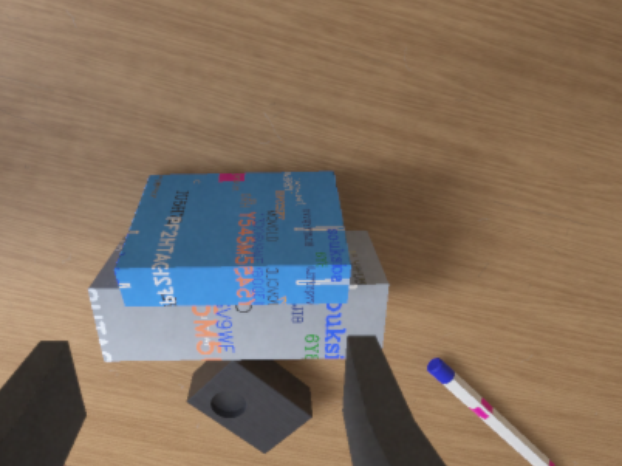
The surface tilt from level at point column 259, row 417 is 0°.
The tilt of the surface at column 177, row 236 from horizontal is 77°.
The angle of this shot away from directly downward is 23°.
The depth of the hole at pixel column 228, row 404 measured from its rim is 0.006 meters.
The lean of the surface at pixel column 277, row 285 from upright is 77°.
